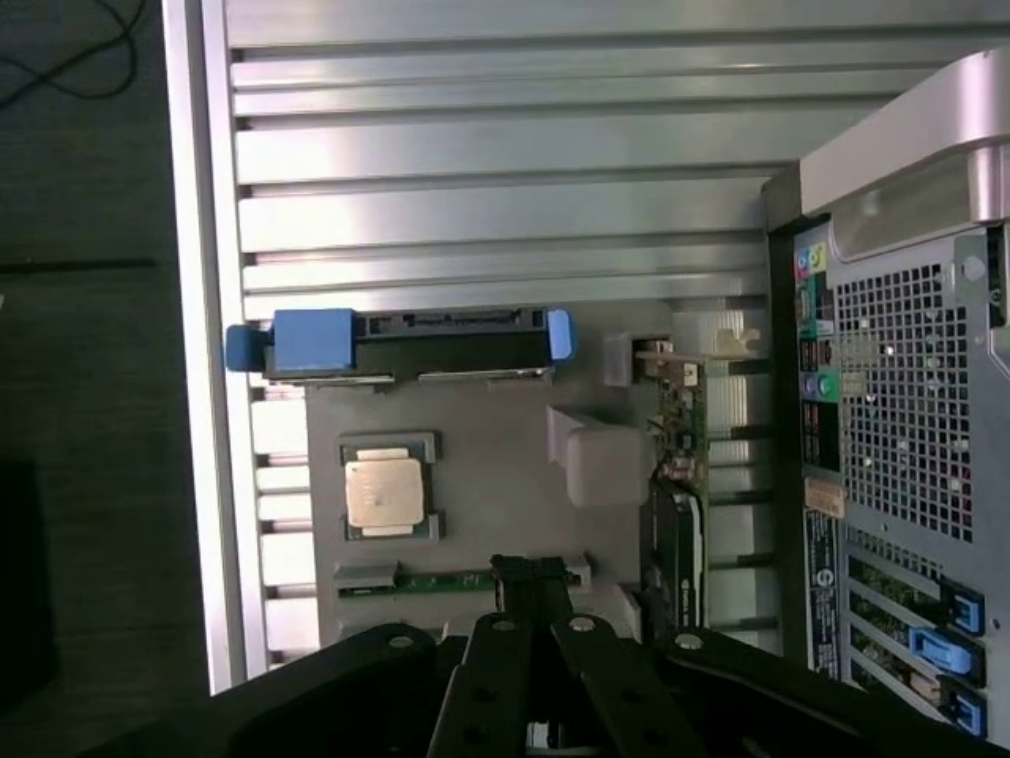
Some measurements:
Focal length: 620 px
**Question:** The square silver processor socket is how far from the camera, in m? Digits only.
**Answer:** 0.351

**Question:** how wide is the square silver processor socket, more than 0.055 meters?
**Answer:** no

